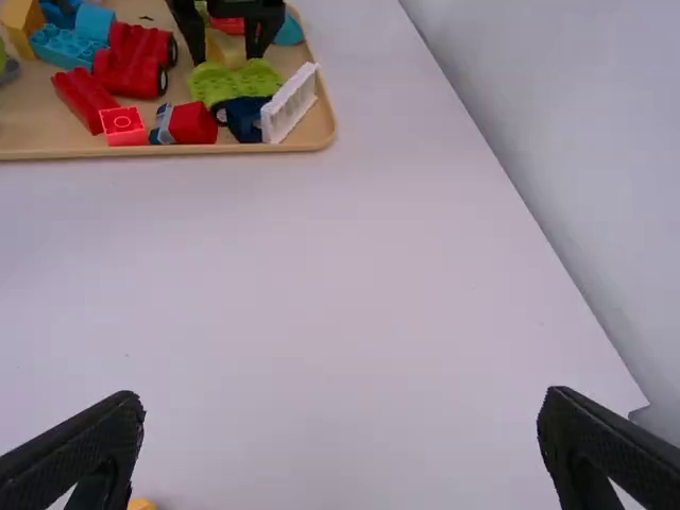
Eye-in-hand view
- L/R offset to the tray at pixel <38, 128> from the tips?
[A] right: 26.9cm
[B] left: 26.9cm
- [B] left: 26.9cm
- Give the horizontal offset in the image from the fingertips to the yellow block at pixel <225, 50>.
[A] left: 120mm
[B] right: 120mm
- [A] left: 120mm
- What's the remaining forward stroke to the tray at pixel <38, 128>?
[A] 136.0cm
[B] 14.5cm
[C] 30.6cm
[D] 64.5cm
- [C] 30.6cm
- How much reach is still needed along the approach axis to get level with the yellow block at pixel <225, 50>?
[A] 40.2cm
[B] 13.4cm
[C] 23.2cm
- [A] 40.2cm
